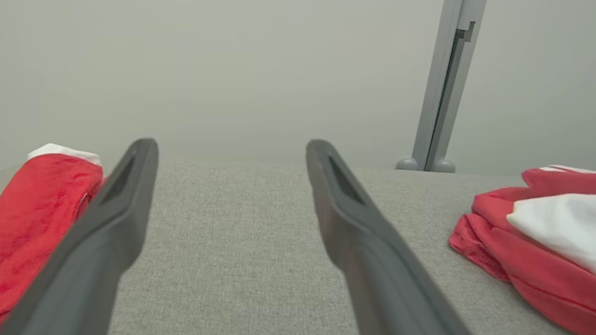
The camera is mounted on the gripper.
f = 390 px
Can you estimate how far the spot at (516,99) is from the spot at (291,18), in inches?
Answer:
16.8 in or so.
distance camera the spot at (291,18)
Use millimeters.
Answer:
649 mm from the camera.
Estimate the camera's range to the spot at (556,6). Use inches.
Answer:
25.9 in from the camera.
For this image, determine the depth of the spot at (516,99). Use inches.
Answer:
29.0 in, roughly.
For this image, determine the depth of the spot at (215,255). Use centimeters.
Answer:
Somewhere near 31.3 cm.
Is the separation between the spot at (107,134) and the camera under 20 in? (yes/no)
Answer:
no
